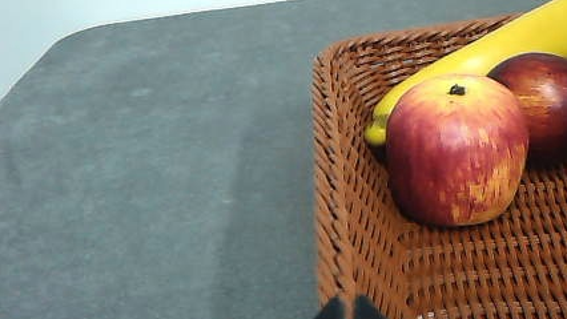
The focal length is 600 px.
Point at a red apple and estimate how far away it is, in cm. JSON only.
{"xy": [455, 129], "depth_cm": 27.1}
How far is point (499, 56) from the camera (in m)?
0.35
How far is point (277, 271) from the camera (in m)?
0.31
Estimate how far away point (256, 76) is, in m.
0.52
